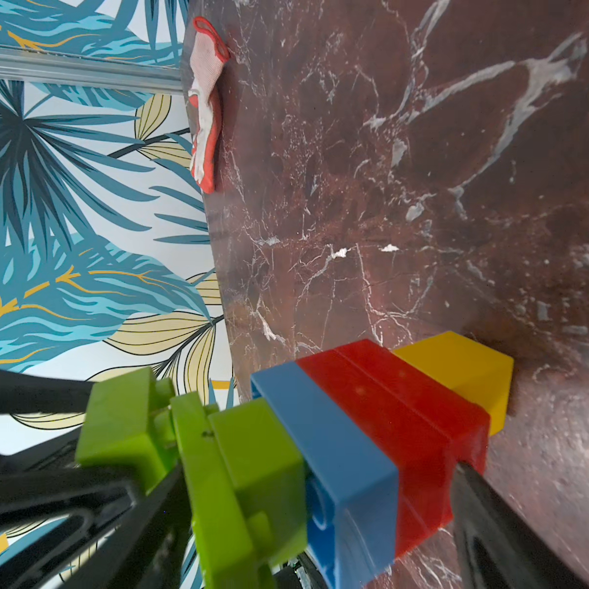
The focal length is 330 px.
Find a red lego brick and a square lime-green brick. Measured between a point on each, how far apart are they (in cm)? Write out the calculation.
Red lego brick: at (412, 442), depth ≈ 9.4 cm
Square lime-green brick: at (127, 434), depth ≈ 9.7 cm
Gap in the image plane ≈ 8.3 cm
Depth gap = 9.7 - 9.4 = 0.3 cm
Distance = sqrt(gap in the image plane^2 + depth gap^2) = sqrt(8.3^2 + 0.3^2) = 8.3 cm
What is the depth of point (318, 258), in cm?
27.1
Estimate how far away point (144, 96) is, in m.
0.657
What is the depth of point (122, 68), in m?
0.618
